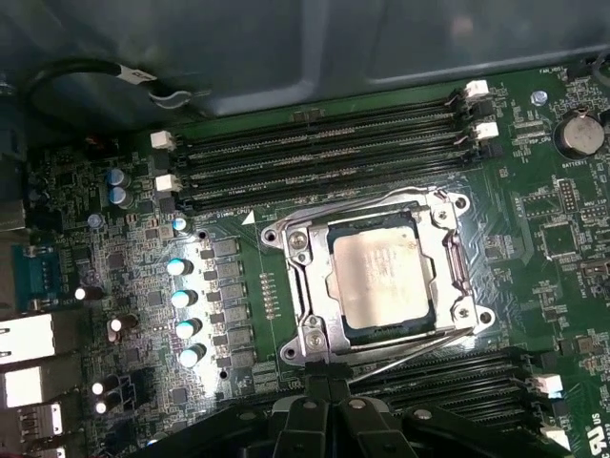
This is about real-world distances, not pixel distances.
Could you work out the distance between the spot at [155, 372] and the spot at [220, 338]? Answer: Around 3.5cm
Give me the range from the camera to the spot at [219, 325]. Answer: Around 17.9cm
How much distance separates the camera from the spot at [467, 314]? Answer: Around 17.6cm
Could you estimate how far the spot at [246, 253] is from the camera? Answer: Around 18.3cm
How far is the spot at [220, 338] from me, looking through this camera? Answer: Around 17.8cm
